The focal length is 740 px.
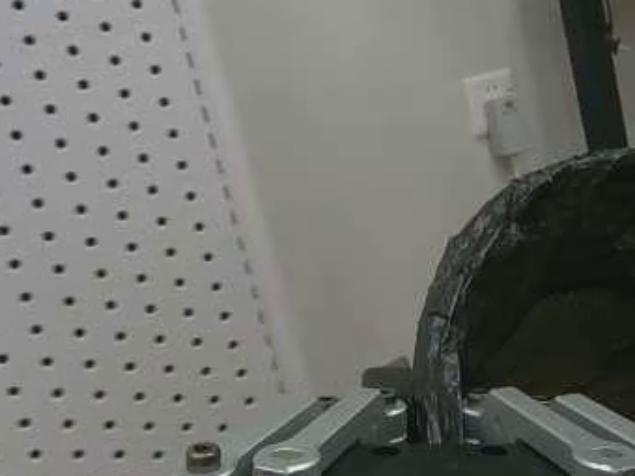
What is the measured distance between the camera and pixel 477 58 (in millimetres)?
1022

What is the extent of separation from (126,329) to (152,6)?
15.6 centimetres

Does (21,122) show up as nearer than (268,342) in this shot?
Yes

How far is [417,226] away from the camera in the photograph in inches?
39.83

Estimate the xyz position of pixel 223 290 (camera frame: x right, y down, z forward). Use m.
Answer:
(-0.047, 0.026, 0.382)

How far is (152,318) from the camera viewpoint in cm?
36.9

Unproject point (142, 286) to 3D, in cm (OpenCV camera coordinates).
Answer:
(-8.4, 2.3, 36.6)

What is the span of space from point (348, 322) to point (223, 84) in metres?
0.63

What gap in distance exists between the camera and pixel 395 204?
1.00 meters

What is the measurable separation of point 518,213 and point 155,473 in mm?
232

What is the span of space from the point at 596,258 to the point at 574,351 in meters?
0.04

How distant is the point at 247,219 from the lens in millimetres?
395

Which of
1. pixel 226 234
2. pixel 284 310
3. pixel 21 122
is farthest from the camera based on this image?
pixel 284 310

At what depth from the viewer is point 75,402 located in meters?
0.36

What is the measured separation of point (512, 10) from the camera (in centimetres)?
103.7

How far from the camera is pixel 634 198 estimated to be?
0.870 ft

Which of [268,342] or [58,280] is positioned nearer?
[58,280]

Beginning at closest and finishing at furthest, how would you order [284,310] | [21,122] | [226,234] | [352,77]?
[21,122] → [226,234] → [284,310] → [352,77]

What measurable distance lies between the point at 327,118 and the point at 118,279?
2.054 ft

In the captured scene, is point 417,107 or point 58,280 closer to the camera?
point 58,280

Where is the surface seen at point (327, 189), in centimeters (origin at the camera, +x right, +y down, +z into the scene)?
(1.4, -6.3, 96.1)

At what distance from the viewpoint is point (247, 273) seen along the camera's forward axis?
0.40m

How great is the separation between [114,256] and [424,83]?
2.353 feet
